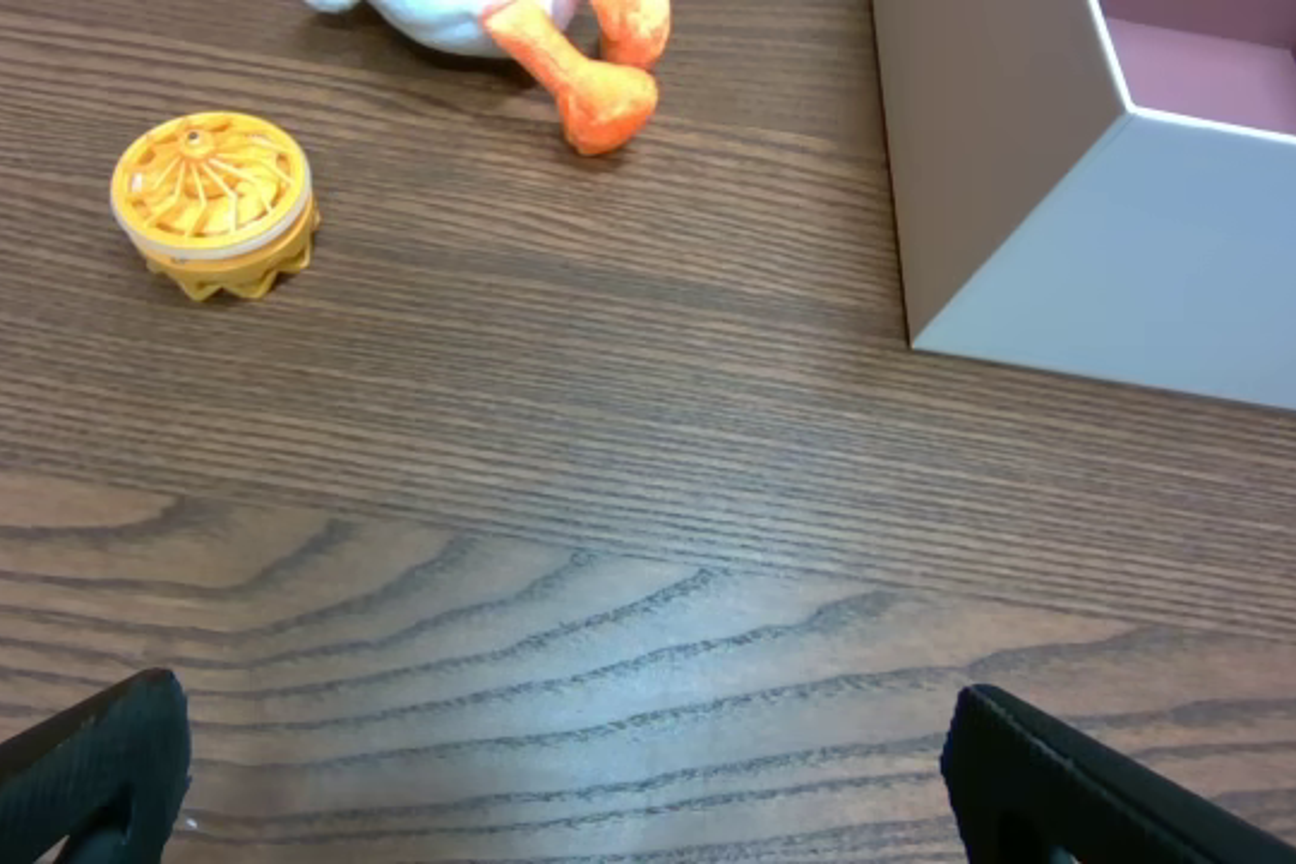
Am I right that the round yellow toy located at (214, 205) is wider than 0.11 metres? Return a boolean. False
